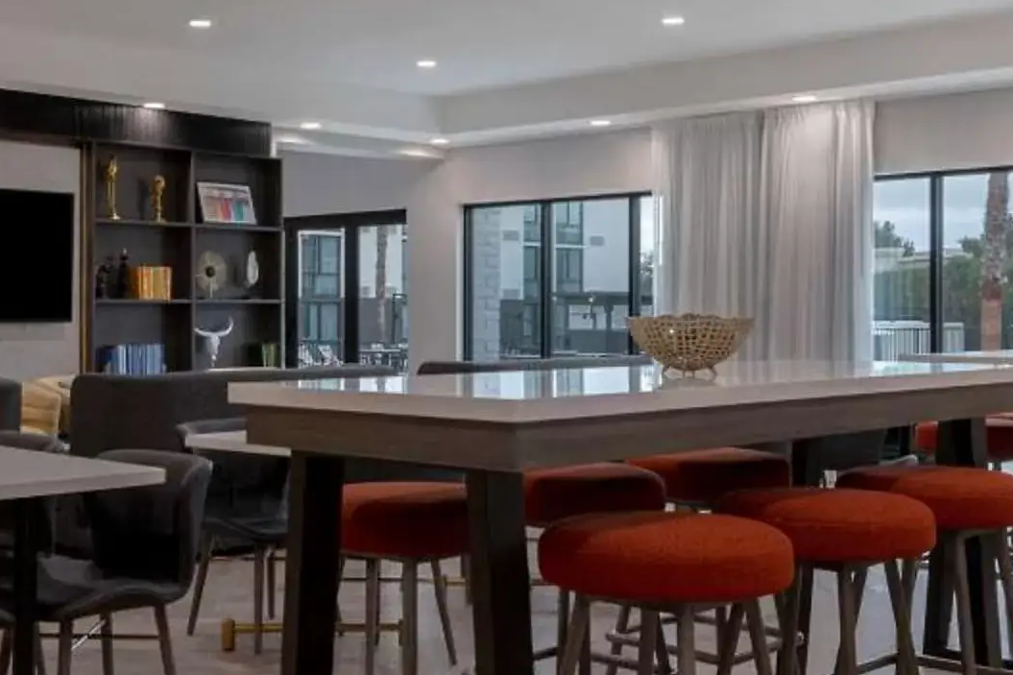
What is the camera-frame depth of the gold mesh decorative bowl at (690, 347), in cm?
284.2
